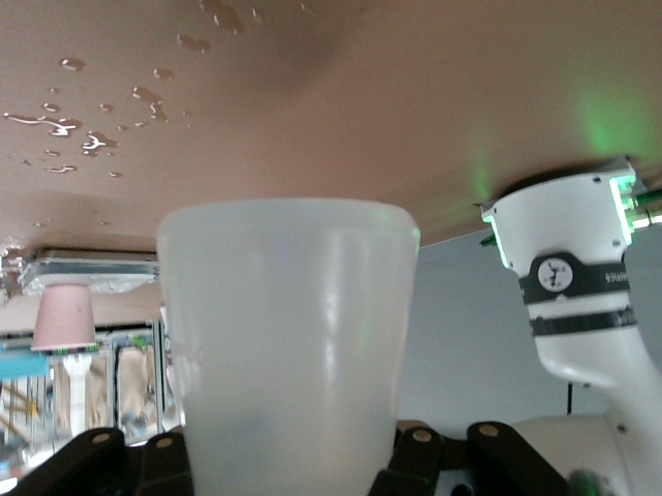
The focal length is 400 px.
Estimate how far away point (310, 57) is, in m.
0.228
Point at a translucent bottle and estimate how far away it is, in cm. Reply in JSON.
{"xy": [291, 352], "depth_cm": 10.3}
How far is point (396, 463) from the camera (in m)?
0.100
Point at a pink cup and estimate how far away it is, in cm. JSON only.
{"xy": [64, 316], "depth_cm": 53.5}
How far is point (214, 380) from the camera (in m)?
0.104
